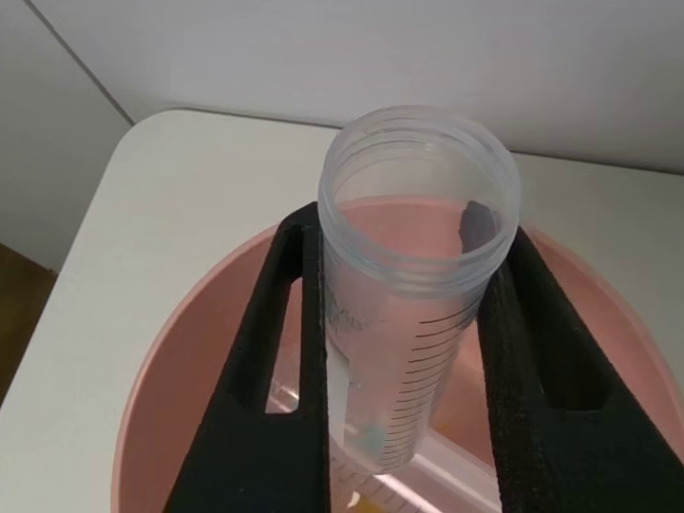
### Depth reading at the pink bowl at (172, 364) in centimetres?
18.4 cm

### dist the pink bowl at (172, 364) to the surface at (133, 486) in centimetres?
3.5 cm

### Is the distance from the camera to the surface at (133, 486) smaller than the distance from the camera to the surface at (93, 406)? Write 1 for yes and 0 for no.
1

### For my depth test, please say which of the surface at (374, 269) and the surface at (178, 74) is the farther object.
the surface at (178, 74)

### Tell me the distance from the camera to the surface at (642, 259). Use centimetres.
23.9 cm

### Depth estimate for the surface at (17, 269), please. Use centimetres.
120.3 cm

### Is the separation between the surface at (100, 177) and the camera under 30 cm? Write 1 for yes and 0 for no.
0

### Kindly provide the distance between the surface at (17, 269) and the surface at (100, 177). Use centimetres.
89.8 cm

